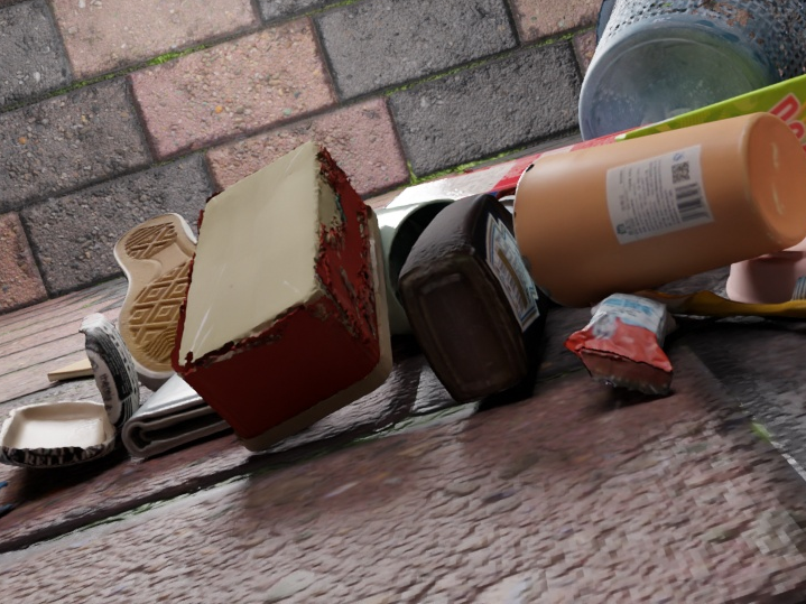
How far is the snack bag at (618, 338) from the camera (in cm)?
43.0
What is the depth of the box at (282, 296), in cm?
53.5
